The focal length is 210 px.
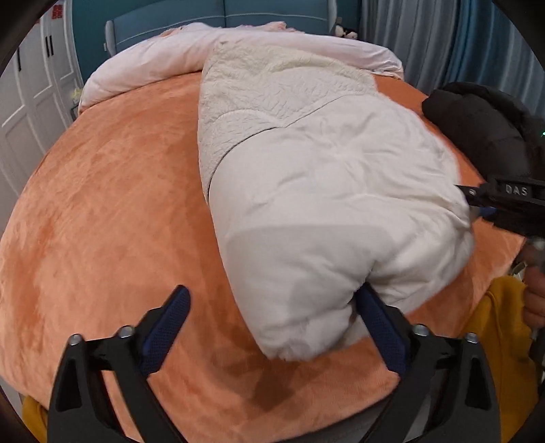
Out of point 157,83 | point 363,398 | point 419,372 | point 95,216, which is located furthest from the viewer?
point 157,83

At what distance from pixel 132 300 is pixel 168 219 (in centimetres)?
9.2

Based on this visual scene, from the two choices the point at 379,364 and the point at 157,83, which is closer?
the point at 379,364

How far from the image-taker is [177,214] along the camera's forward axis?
209 mm

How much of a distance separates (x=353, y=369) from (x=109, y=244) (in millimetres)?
265

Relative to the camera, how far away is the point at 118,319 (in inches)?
5.38

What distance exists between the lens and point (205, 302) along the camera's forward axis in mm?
156

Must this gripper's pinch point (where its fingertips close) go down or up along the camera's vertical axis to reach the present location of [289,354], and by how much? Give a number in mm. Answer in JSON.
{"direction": "down", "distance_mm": 29}

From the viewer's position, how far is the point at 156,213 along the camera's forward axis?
0.209 metres

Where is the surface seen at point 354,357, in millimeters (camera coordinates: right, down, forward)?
(62, 99, 132)

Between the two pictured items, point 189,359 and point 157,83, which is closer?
point 189,359

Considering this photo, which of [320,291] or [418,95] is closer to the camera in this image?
[320,291]

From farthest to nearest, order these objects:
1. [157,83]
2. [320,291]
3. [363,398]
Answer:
[157,83] → [363,398] → [320,291]

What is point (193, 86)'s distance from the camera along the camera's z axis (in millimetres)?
503

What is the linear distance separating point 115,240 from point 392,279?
0.256 m

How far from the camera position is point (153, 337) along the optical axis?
67 mm

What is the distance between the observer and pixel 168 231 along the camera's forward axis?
19.5 centimetres

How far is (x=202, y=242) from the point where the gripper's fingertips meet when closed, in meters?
0.092

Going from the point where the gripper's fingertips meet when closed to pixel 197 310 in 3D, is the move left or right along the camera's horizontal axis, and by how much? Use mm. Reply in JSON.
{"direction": "left", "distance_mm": 61}

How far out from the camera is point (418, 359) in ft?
0.155

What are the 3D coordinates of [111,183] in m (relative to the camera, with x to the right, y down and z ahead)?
(-0.243, -0.068, 0.241)

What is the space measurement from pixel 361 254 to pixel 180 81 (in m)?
0.818

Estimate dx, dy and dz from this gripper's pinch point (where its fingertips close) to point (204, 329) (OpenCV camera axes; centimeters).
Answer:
(-5.3, 4.3, 1.3)

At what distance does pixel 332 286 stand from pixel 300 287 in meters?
0.015

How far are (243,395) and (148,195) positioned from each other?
0.773 feet

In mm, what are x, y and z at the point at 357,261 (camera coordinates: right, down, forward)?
(37, 15, 88)

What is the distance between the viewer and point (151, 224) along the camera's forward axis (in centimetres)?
19.9
